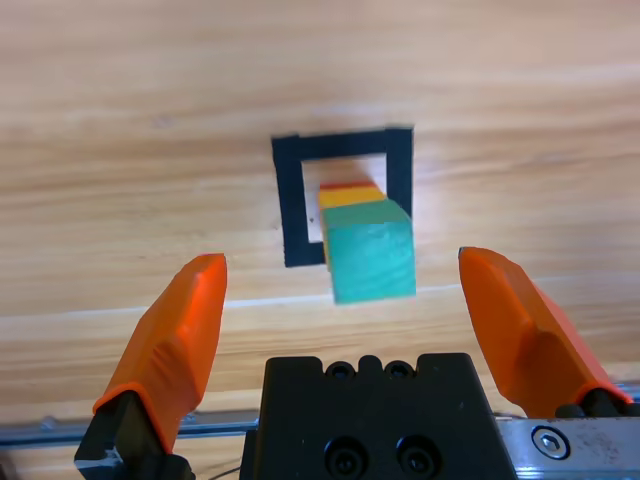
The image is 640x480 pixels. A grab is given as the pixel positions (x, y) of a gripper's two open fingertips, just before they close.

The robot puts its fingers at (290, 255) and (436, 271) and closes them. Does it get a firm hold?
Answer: Yes

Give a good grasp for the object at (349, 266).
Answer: [[307, 251], [421, 235]]

